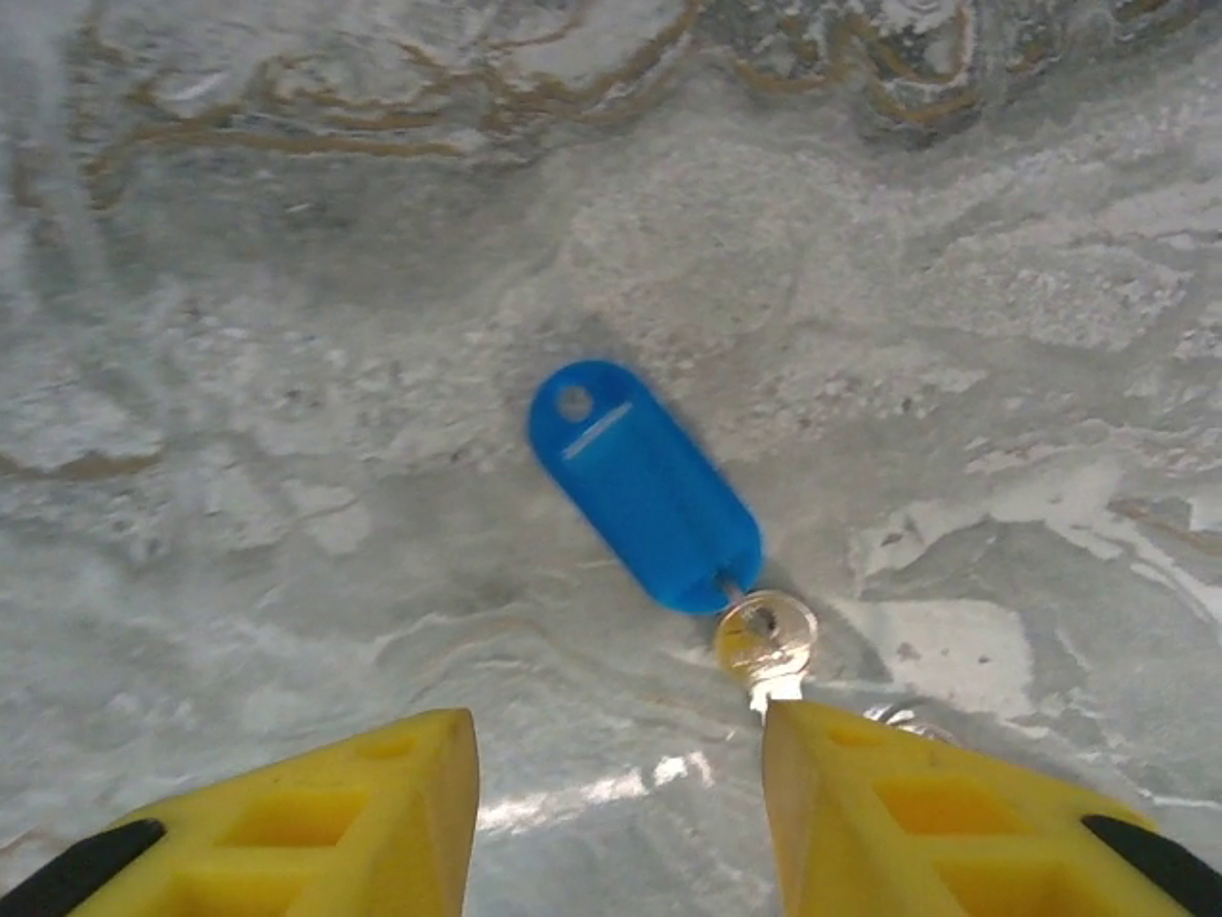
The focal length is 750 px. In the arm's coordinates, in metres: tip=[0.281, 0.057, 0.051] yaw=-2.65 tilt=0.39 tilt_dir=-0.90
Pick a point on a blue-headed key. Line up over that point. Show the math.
Blue-headed key: at (608, 444)
Spot straight below the gripper: (636, 650)
Error right in the picture ≈ -0.004 m
Error up in the picture ≈ 0.036 m
Picture right, in the arm's axes = (cos(yaw), sin(yaw)) = (cos(-2.65), sin(-2.65)) = (-0.882, -0.472)
Picture up, in the arm's axes = (-sin(yaw), cos(yaw)) = (0.472, -0.882)
Move = error right × picture right + error up × picture up = -0.004 × (-0.882, -0.472) + 0.036 × (0.472, -0.882) = (0.021, -0.030) m
Goal = tip + move = (0.281, 0.057) + (0.021, -0.030) = (0.302, 0.027) m
Distance to move = √(0.021² + (-0.030)²) = 0.037 m
Already lined up (within 0.02 m)? 0.037 ≥ 0.02, so no
